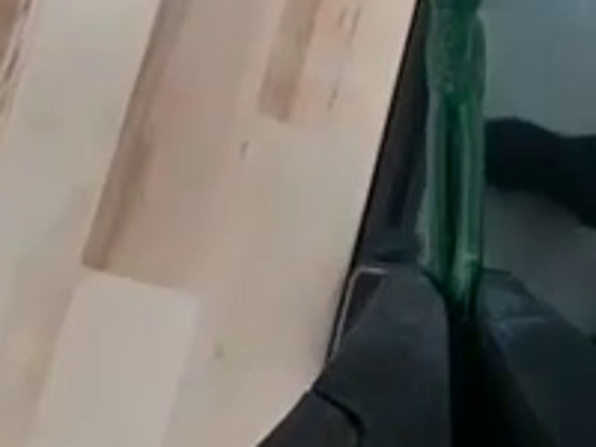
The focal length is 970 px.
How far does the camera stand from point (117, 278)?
34.1cm

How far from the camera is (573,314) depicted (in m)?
1.341

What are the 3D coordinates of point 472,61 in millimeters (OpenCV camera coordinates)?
(21, -19, 112)

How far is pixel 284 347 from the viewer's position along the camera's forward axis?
360mm

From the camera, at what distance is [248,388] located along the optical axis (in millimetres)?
355

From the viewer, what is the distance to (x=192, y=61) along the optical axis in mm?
351

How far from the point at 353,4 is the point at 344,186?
71 millimetres

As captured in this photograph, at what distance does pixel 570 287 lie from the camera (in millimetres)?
1341

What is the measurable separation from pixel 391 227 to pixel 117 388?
0.116 metres

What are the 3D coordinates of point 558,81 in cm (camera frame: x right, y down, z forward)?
(38.7, -21.0, 139.5)

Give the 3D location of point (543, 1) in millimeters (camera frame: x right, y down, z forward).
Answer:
(366, -330, 1394)

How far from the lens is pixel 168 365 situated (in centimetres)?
34.7

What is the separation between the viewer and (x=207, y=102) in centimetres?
35.3

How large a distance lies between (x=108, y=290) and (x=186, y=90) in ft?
0.247

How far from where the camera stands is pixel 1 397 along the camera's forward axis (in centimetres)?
32.9
